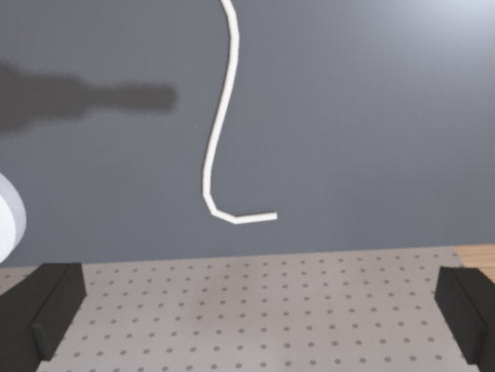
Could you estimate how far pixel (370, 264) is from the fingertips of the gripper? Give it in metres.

Roughly 0.43 m.

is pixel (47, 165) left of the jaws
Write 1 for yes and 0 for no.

1

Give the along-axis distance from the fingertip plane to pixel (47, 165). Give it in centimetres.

About 22 cm.

